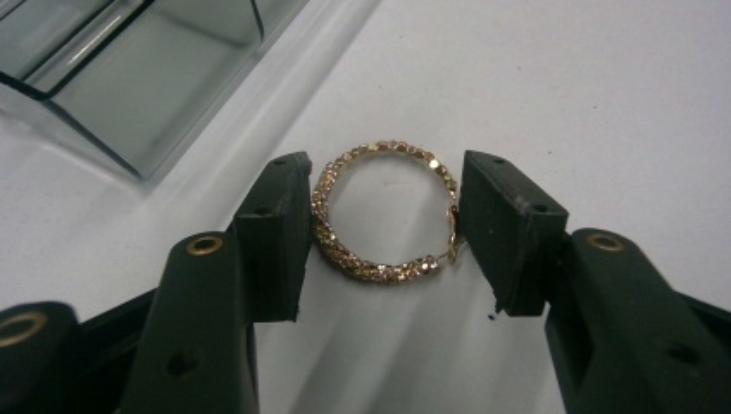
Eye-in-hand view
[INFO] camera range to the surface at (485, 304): 10 centimetres
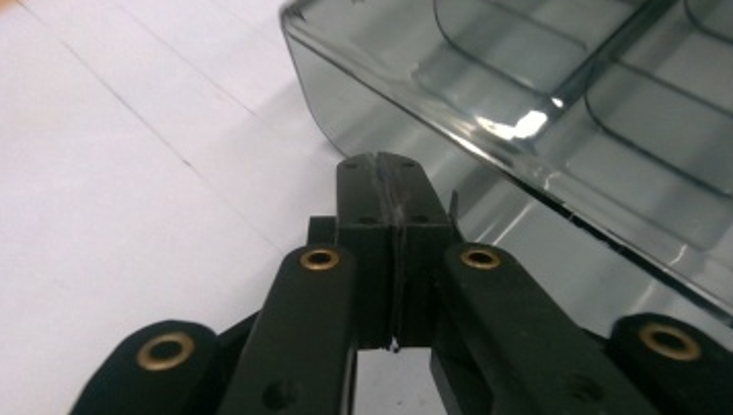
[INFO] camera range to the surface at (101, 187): 15 centimetres
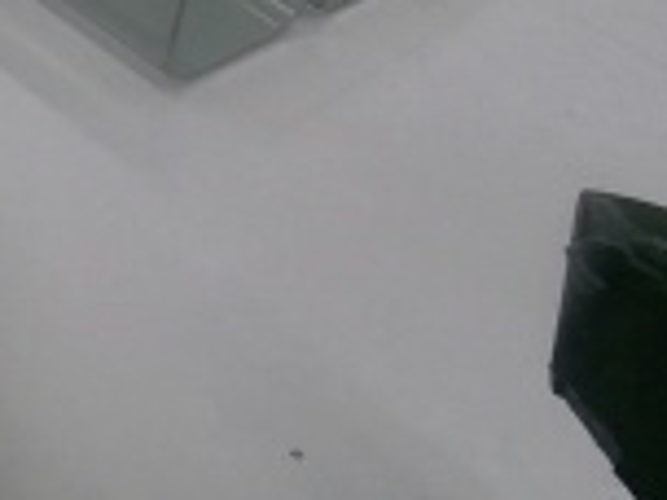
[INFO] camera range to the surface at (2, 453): 14 centimetres
